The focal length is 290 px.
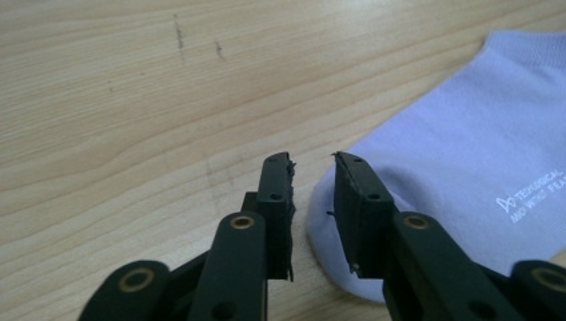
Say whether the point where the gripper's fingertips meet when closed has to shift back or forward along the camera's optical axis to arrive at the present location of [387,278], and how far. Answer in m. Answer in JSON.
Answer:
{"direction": "back", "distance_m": 0.039}

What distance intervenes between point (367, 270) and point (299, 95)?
0.097 meters

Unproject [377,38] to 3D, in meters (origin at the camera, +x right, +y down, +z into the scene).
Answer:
(0.053, -0.070, 0.164)

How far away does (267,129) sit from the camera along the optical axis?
0.474ft

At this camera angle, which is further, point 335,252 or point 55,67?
point 55,67

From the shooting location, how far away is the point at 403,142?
0.135m

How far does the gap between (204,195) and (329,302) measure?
0.228 feet

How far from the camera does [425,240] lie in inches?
2.50

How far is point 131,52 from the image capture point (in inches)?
6.66

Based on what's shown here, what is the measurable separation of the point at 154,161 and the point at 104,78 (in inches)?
2.53

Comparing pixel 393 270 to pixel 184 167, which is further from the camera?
pixel 184 167

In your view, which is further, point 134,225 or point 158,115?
point 158,115

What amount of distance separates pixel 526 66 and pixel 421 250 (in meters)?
0.140

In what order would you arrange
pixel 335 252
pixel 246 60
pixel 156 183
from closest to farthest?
pixel 335 252 < pixel 156 183 < pixel 246 60

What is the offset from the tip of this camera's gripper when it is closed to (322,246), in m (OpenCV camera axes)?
(0.006, 0.026, 0.000)

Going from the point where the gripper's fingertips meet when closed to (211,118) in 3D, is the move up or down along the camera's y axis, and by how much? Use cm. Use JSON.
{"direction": "up", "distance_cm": 2.9}

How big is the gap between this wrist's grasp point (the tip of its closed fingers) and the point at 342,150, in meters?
0.033

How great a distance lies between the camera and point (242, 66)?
161 mm

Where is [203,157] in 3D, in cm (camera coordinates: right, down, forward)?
(-3.9, -0.2, 14.0)

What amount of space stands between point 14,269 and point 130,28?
0.140 meters

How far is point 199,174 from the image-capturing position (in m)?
0.137

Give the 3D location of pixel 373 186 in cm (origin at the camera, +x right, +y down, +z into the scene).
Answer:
(2.4, 0.7, 7.8)

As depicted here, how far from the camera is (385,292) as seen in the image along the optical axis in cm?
7.6

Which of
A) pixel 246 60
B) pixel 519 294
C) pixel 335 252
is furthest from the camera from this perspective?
pixel 246 60

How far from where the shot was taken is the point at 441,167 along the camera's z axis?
0.420 feet

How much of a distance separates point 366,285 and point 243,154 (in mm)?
77

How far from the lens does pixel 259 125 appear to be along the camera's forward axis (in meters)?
0.146
